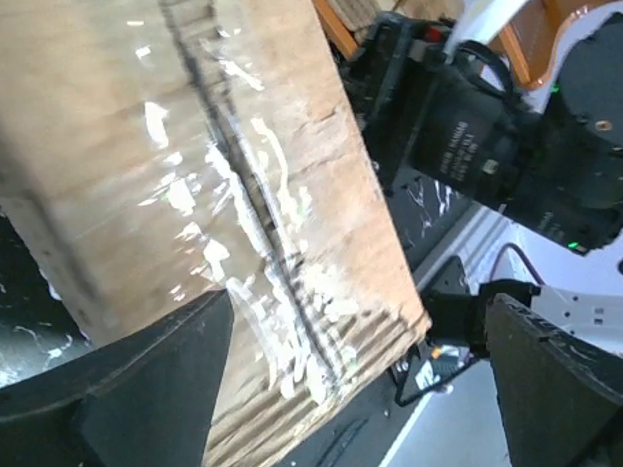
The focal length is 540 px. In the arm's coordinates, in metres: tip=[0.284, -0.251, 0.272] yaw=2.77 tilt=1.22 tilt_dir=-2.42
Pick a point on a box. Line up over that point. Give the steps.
Box: pixel (143, 96)
Where the gripper would land: (240, 299)
Offset right in the picture ≈ -0.038 m
Offset up in the picture ≈ 0.060 m
Picture right, in the arm's axes = (cos(yaw), sin(yaw)) = (cos(2.77), sin(2.77)) = (-0.932, 0.363)
Picture up, in the arm's axes = (-sin(yaw), cos(yaw)) = (-0.363, -0.932)
Move = offset right · picture right + offset up · picture up = -0.038 · (-0.932, 0.363) + 0.060 · (-0.363, -0.932) = (0.014, -0.070) m
New position = tip + move = (0.284, -0.251) + (0.014, -0.070) = (0.298, -0.321) m
Distance to move = √(0.014² + (-0.070)²) = 0.071 m
Already lined up (within 0.02 m)? 0.071 ≥ 0.02, so no
